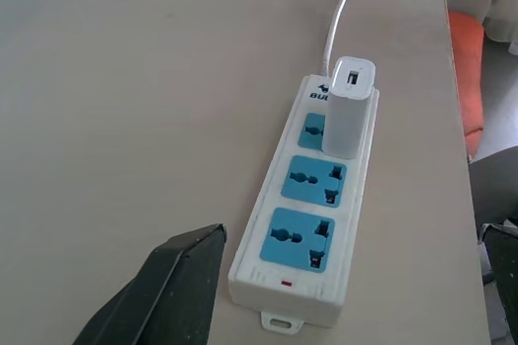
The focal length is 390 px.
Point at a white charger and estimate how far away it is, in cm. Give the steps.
Location: (352, 89)
Opposite edges: (338, 156), (358, 58)
Apparent size = sqrt((358 - 338)^2 + (156 - 58)^2) = 100 px
Physical size ≈ 5.7 cm
Distance = focal length * physical size / apparent size = 390 * 5.7 / 100 = 22.2 cm
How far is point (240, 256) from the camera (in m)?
0.193
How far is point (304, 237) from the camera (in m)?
0.200
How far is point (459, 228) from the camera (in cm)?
25.7
